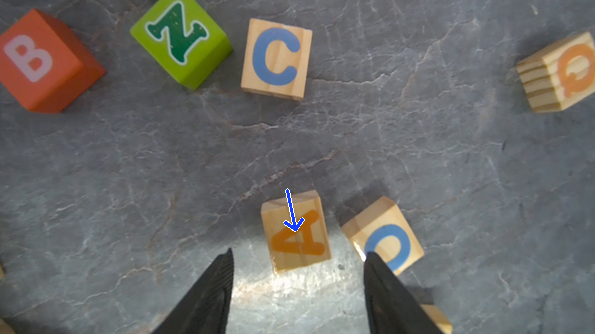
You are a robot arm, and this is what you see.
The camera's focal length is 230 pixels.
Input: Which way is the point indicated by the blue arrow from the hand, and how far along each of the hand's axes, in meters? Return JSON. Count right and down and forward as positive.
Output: {"right_m": 0.002, "down_m": -0.003, "forward_m": 0.017}
